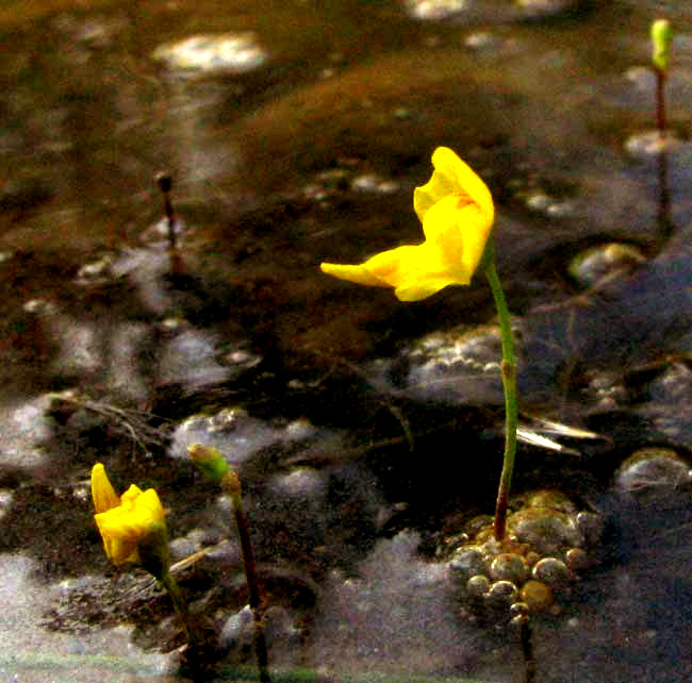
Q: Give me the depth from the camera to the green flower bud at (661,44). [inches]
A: ~8.5 inches.
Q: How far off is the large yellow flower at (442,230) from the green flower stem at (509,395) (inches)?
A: ~0.6 inches.
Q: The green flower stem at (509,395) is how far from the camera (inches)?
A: ~5.8 inches.
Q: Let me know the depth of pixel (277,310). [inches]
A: ~7.4 inches.
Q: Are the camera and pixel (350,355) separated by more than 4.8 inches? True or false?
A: True.
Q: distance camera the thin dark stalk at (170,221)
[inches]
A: ~7.9 inches.
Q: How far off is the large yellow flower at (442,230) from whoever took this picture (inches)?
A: ~5.6 inches.
